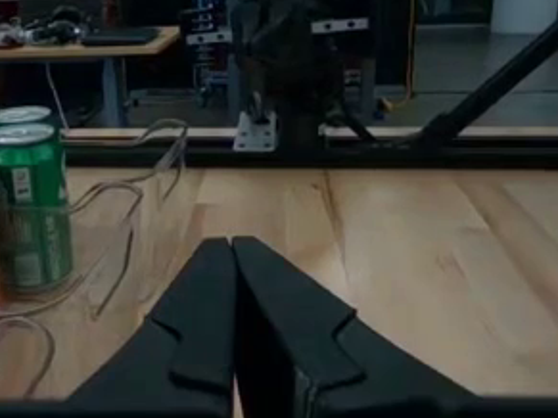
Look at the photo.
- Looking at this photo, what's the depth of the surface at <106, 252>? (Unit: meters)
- 0.546 m.
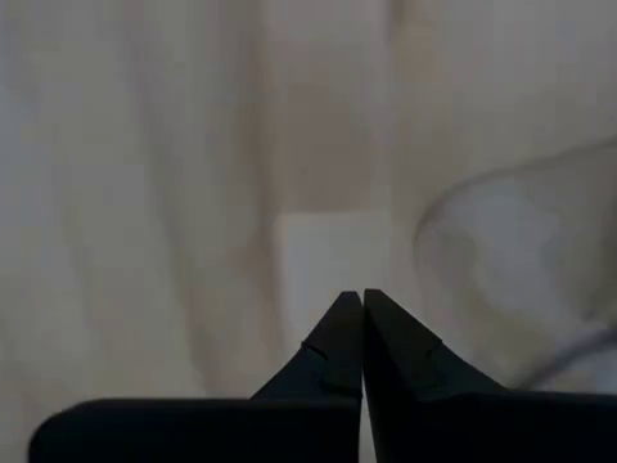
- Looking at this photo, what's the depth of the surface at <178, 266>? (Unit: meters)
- 0.187 m.
